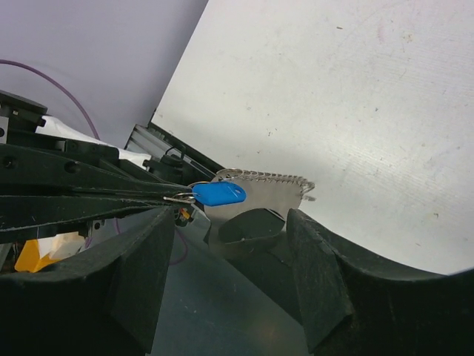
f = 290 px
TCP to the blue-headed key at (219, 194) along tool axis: 51 millimeters
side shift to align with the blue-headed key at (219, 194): 9 millimeters left
